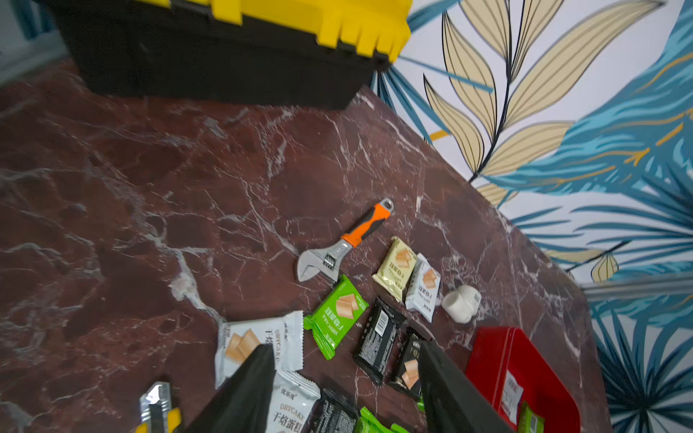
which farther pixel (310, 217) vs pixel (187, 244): pixel (310, 217)
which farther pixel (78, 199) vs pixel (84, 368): pixel (78, 199)
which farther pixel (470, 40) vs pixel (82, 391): pixel (470, 40)
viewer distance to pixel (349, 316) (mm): 298
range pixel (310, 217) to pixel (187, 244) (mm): 144
